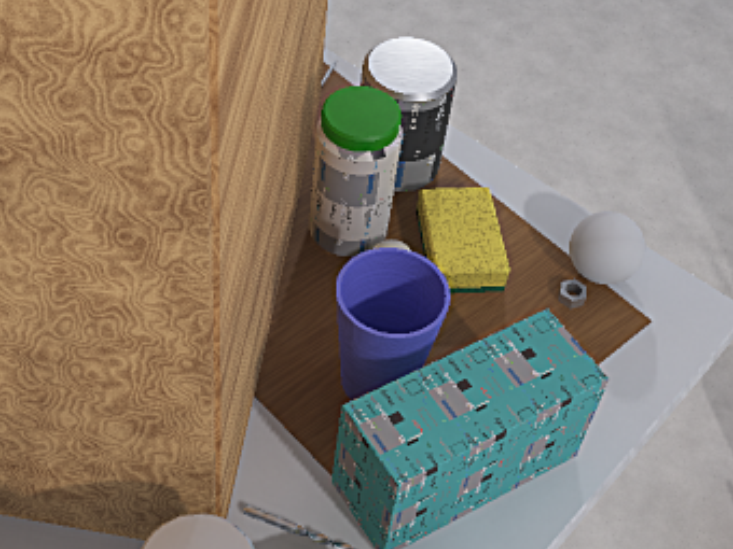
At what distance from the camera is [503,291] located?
944mm

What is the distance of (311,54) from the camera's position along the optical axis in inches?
35.42

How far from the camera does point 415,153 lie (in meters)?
0.961

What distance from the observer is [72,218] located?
540mm

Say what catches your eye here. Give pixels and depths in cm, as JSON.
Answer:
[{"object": "can", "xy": [421, 102], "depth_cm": 91.7}, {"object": "box", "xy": [464, 431], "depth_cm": 74.6}]

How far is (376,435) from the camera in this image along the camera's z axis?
73.8cm

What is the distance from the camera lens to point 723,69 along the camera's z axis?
258.5cm

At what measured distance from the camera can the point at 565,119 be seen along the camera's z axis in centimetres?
244.8
